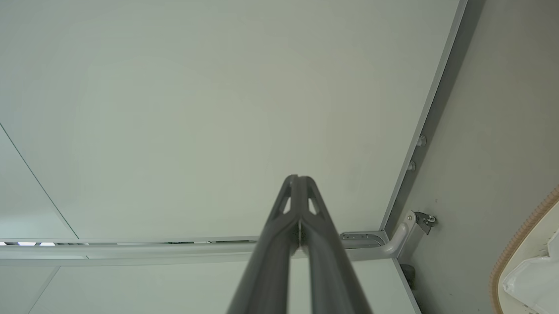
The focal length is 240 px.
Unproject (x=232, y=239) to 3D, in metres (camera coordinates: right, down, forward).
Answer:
(-0.166, 0.297, 0.865)

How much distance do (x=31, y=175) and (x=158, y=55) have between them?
1.628 ft

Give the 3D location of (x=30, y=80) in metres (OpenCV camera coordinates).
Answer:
(-0.570, -0.177, 0.554)

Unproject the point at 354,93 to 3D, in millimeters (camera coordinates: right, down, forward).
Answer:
(190, -160, 604)

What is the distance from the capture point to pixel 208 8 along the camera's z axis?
0.508 meters

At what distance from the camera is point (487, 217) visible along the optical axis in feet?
1.637

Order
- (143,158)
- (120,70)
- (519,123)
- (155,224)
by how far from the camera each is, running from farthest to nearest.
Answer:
(155,224), (143,158), (120,70), (519,123)

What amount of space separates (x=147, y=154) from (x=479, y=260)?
86.8cm

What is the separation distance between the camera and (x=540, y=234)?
29.2cm

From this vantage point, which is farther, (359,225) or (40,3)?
(359,225)

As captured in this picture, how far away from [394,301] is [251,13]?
2.709 ft

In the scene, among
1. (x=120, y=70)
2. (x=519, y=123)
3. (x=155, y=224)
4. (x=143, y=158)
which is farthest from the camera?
(x=155, y=224)

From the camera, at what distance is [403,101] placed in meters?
0.614

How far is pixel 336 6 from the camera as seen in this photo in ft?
1.659

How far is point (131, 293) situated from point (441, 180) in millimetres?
919

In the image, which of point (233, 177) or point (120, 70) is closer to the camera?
point (120, 70)

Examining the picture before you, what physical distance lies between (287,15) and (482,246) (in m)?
0.671

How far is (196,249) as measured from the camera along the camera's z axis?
781 mm

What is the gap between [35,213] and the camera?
2.365 feet

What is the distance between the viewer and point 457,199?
59.0 centimetres

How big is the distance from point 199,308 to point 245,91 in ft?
1.910

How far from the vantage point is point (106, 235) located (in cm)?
84.3

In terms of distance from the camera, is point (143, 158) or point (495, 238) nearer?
point (495, 238)
